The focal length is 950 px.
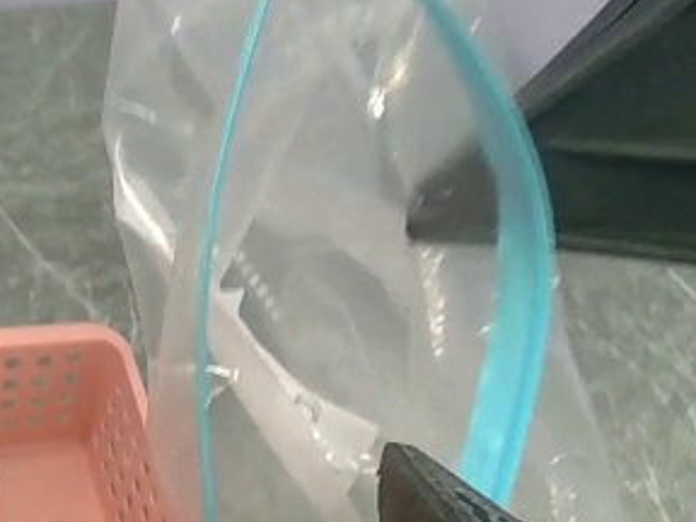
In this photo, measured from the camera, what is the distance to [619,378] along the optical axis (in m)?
0.687

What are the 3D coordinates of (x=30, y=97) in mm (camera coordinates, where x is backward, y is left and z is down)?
(-656, 224, -116)

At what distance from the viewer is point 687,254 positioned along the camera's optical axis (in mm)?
226

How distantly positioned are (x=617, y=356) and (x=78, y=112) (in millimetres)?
422

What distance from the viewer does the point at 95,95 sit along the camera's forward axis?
68.5 cm

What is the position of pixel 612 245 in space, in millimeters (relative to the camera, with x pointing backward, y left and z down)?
(-227, -59, -3)

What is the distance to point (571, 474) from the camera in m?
0.599

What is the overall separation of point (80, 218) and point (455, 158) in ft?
1.369

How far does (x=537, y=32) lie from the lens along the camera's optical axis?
972 millimetres

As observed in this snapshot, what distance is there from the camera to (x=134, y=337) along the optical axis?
0.547m

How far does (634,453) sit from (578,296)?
0.139m

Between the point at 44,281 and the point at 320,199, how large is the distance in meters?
0.370

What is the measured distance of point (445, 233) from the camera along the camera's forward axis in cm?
22.6

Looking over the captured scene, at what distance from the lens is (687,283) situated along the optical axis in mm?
796

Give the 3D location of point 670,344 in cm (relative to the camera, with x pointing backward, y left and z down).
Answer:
(-73.6, -23.7, 6.3)

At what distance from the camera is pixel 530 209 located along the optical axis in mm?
213

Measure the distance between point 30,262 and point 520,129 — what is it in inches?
16.16

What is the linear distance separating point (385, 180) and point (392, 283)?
24 mm
